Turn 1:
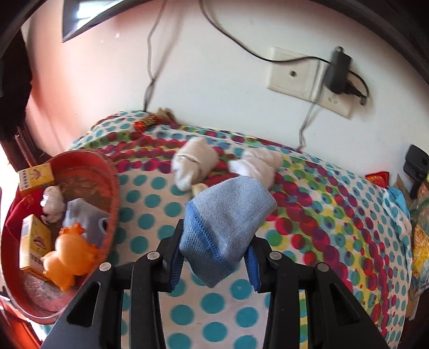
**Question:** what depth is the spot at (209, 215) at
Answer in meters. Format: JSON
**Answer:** {"estimate_m": 0.086}

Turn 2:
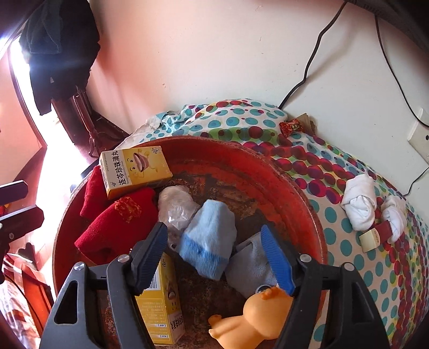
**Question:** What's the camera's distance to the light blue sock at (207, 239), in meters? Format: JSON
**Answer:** {"estimate_m": 0.134}

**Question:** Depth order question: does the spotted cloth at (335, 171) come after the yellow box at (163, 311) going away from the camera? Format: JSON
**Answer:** {"estimate": true}

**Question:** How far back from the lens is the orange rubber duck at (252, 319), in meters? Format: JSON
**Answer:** {"estimate_m": 0.088}

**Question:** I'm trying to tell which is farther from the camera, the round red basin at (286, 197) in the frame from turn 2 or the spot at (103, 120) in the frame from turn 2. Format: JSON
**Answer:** {"estimate": "spot at (103, 120) in the frame from turn 2"}

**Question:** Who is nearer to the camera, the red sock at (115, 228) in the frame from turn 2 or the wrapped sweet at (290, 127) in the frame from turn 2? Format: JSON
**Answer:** {"estimate": "red sock"}

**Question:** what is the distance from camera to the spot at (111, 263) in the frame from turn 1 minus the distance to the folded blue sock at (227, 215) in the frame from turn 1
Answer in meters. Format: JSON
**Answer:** {"estimate_m": 0.067}

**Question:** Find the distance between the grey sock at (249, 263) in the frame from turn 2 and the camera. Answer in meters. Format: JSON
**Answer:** {"estimate_m": 0.127}

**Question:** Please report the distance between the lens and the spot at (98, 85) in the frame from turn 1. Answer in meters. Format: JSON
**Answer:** {"estimate_m": 0.351}

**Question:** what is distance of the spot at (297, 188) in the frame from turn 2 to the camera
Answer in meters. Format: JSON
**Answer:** {"estimate_m": 0.172}

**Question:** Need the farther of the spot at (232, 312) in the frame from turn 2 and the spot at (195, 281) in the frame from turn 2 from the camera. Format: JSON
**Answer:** {"estimate": "spot at (195, 281) in the frame from turn 2"}

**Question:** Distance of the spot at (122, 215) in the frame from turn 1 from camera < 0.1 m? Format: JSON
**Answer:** {"estimate": false}

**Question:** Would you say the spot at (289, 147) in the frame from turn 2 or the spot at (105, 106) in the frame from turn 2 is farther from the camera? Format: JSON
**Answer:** {"estimate": "spot at (105, 106) in the frame from turn 2"}

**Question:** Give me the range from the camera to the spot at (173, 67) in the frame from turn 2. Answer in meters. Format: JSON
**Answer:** {"estimate_m": 0.431}

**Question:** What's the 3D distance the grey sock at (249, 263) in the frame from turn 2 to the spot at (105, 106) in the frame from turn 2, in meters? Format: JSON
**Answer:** {"estimate_m": 1.691}

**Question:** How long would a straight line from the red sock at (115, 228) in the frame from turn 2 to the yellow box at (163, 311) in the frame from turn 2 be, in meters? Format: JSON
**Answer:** {"estimate_m": 0.089}

